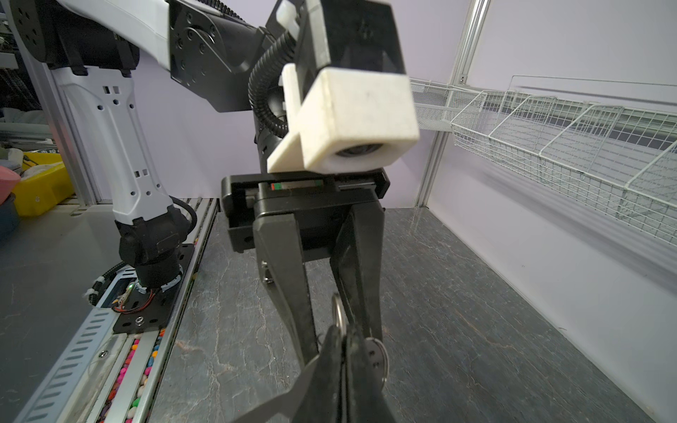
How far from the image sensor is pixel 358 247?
0.443 feet

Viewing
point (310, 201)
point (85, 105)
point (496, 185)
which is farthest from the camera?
point (496, 185)

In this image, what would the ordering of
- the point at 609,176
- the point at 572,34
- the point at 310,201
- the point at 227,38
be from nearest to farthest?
the point at 310,201 < the point at 227,38 < the point at 609,176 < the point at 572,34

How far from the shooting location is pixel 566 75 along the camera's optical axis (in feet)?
1.574

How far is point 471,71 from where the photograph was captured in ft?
2.292

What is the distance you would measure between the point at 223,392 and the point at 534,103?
0.774 meters

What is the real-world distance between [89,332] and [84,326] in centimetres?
1.6

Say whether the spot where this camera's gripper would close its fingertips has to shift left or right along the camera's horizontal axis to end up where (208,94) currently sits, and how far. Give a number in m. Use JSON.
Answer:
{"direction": "left", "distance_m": 0.110}

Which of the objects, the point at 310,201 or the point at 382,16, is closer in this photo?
the point at 382,16

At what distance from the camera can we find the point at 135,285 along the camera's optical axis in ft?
1.424

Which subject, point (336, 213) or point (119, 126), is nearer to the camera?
point (336, 213)

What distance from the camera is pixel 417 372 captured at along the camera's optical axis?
1.228 feet

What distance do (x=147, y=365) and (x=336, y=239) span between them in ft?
1.248

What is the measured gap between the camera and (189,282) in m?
0.463

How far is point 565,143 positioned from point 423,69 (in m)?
0.403

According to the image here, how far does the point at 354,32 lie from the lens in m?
0.065

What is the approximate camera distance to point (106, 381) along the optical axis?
1.037 feet

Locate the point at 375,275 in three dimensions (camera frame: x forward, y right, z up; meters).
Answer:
(0.134, 0.019, -0.038)

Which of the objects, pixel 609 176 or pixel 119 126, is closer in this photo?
pixel 119 126

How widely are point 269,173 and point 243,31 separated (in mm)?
131

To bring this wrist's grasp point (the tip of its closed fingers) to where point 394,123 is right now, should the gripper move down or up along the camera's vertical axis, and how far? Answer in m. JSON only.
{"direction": "up", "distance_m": 0.072}

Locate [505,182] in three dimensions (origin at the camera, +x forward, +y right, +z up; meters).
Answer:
(0.633, 0.436, 0.051)

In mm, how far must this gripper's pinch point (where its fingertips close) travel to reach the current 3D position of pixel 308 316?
27

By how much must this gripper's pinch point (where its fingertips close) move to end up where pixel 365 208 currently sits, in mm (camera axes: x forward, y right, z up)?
(49, 15, 48)

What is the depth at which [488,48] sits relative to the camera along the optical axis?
0.648 meters

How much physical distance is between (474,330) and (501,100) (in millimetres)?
523

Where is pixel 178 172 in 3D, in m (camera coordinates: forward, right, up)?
(0.686, -0.473, 0.084)
